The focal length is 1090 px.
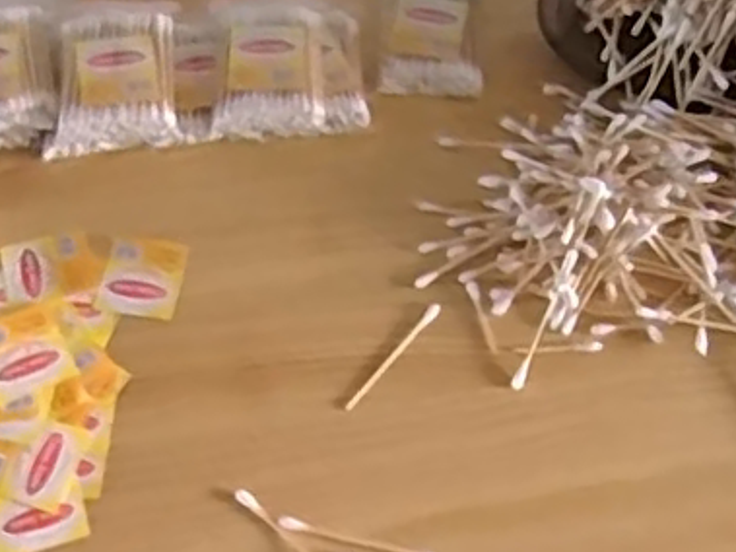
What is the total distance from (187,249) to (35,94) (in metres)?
0.112

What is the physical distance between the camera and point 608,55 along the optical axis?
0.600 m

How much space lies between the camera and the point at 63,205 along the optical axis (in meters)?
0.561

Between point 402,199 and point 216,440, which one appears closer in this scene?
point 216,440

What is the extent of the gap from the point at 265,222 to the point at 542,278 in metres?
0.145

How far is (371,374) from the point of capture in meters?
0.525

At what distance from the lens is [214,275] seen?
548 millimetres

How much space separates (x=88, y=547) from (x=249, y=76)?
243 mm

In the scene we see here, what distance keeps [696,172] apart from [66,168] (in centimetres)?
32.6

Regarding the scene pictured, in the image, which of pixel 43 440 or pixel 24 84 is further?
pixel 24 84

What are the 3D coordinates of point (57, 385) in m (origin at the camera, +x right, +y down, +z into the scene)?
(-0.144, 0.050, 0.510)

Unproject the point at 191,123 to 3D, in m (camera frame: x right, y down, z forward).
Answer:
(-0.094, -0.081, 0.575)

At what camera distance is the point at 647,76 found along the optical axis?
58.8cm

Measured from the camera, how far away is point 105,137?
56.2cm

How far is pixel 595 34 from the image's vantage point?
1.974 feet

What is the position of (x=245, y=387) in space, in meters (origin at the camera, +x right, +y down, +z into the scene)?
(-0.058, 0.053, 0.521)

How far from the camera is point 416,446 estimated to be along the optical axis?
19.98 inches

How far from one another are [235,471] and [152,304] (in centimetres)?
9.5

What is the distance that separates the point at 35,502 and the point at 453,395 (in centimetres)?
19.4

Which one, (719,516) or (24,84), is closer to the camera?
(719,516)

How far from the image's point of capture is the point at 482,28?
0.638 meters
